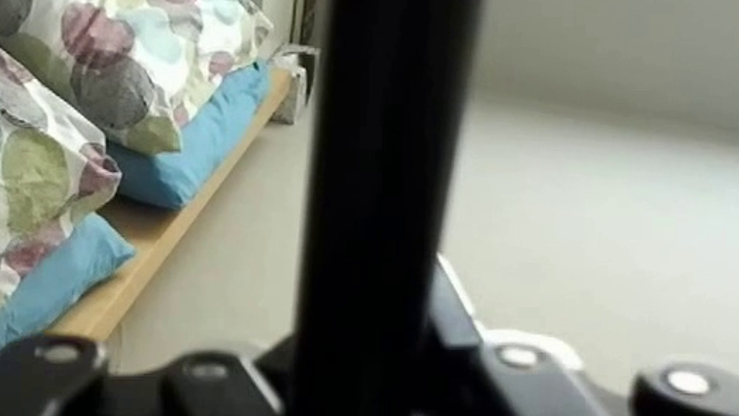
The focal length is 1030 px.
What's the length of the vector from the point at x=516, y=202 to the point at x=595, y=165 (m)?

roughly 0.28 meters

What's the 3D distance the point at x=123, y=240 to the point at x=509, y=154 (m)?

roughly 1.15 meters

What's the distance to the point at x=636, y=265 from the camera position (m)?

roughly 1.98 meters

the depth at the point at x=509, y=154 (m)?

roughly 2.36 meters

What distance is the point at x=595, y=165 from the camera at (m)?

roughly 2.35 meters

